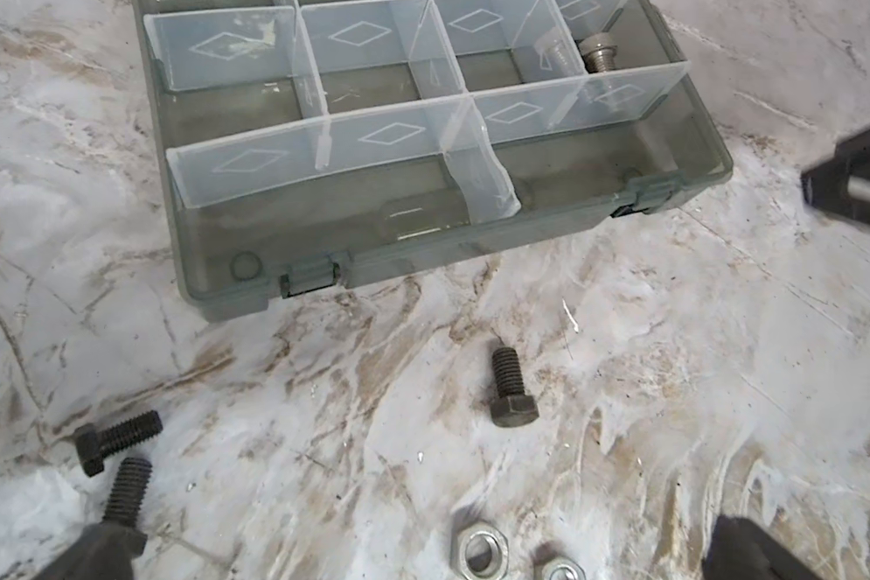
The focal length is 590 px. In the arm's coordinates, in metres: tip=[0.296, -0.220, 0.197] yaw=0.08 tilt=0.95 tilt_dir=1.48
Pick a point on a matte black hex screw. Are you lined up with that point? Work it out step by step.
Matte black hex screw: pixel (97, 444)
Where the gripper would land, going straight down: (324, 539)
Gap right in the picture ≈ -0.095 m
Gap up in the picture ≈ 0.033 m
Picture right, in the arm's axes = (cos(yaw), sin(yaw)) = (cos(0.08), sin(0.08)) = (0.997, 0.080)
Picture up, in the arm's axes = (-sin(yaw), cos(yaw)) = (-0.080, 0.997)
Move = gap right × picture right + gap up × picture up = -0.095 × (0.997, 0.080) + 0.033 × (-0.080, 0.997) = (-0.097, 0.025) m
New position = tip + move = (0.296, -0.220) + (-0.097, 0.025) = (0.199, -0.195) m
Length of the move = √((-0.097)² + 0.025²) = 0.100 m
Lined up (within 0.02 m)? 0.100 ≥ 0.02, so no
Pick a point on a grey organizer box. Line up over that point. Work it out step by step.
Grey organizer box: pixel (389, 127)
Where the gripper would land, going straight down: (324, 539)
Gap right in the picture ≈ 0.017 m
Gap up in the picture ≈ 0.174 m
Picture right, in the arm's axes = (cos(yaw), sin(yaw)) = (cos(0.08), sin(0.08)) = (0.997, 0.080)
Picture up, in the arm's axes = (-sin(yaw), cos(yaw)) = (-0.080, 0.997)
Move = gap right × picture right + gap up × picture up = 0.017 × (0.997, 0.080) + 0.174 × (-0.080, 0.997) = (0.003, 0.175) m
New position = tip + move = (0.296, -0.220) + (0.003, 0.175) = (0.299, -0.045) m
Length of the move = √(0.003² + 0.175²) = 0.175 m
Lined up before the move (within 0.02 m)? 0.175 ≥ 0.02, so no
